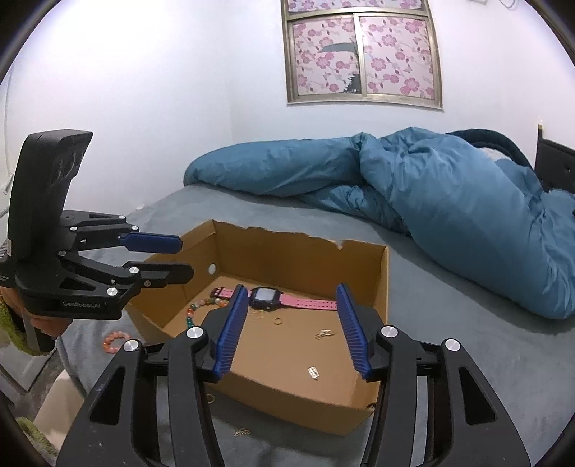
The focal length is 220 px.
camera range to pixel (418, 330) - 0.27 m
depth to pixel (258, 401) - 0.15 m
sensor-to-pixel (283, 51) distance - 1.53 m
